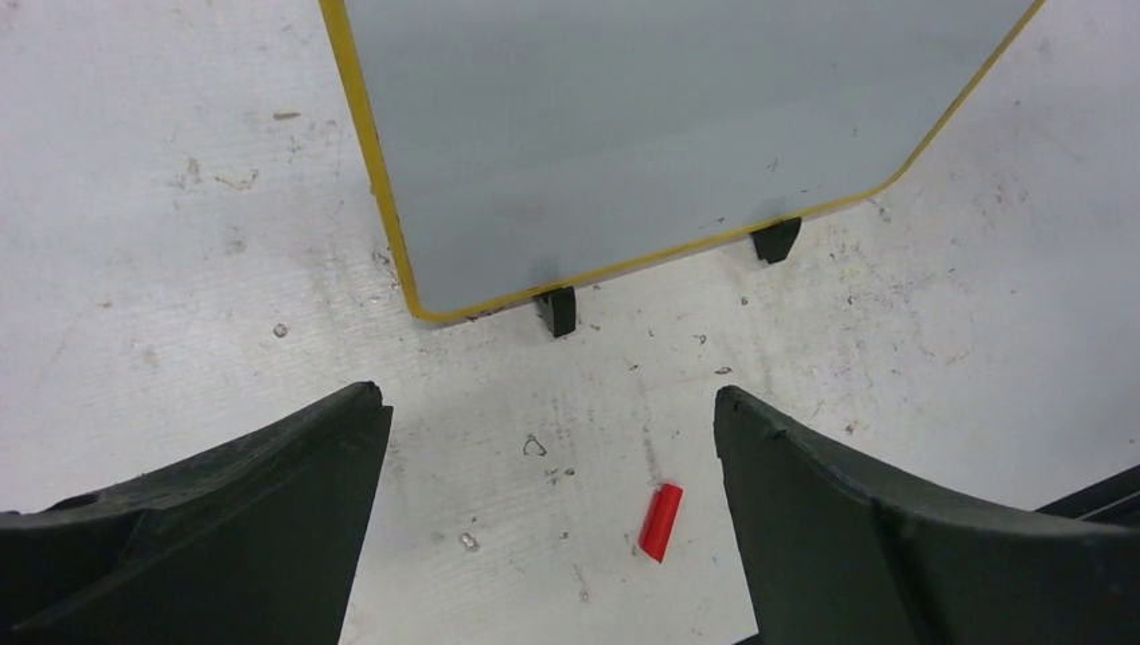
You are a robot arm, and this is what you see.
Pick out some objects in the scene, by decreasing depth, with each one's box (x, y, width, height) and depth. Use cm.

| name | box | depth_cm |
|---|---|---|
| black plastic clip | [750, 218, 51, 47] | 33.9 |
| red cylindrical stick | [639, 482, 44, 81] | 32.3 |
| black plastic clip | [535, 286, 42, 53] | 29.8 |

